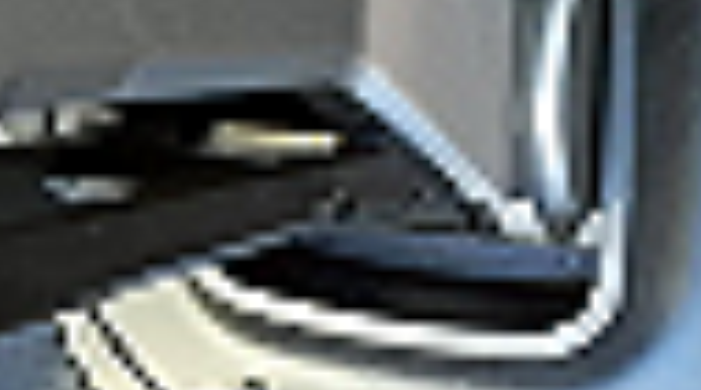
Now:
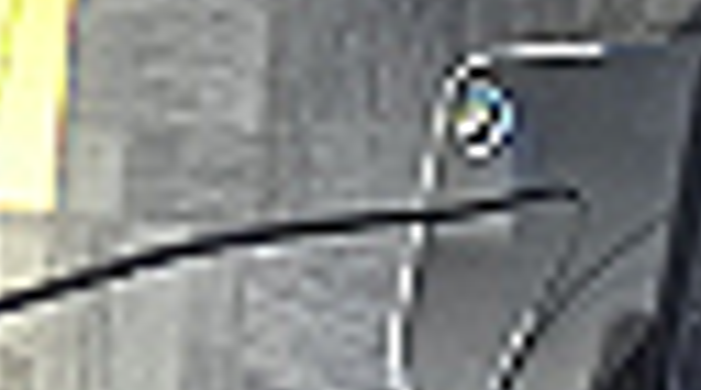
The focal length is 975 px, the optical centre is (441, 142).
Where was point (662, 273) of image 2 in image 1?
out of view
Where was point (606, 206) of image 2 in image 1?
out of view
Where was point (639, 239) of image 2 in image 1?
out of view
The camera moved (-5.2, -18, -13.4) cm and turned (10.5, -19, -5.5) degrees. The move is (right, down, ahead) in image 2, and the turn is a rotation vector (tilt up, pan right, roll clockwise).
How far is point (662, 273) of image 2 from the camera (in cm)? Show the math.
Same point in image 1: out of view, so can't triangulate
Depth by eye ~ 64.9 cm
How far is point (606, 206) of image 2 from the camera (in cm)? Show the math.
Same point in image 1: out of view, so can't triangulate
Depth by eye ~ 68.6 cm
